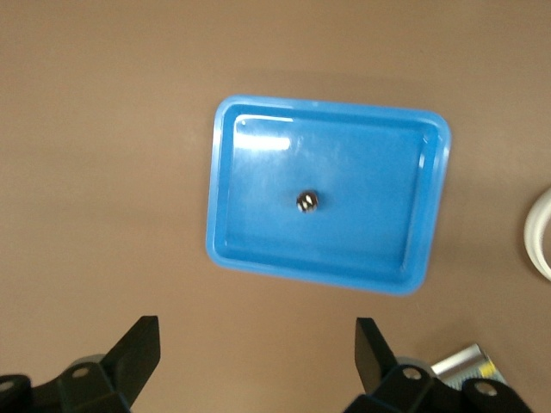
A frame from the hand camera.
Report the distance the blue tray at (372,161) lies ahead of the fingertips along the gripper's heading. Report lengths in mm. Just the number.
345
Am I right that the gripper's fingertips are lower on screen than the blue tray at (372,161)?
yes
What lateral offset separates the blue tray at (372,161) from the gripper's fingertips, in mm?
150 right
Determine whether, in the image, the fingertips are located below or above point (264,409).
above
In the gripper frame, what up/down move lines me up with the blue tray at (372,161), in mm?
106 up
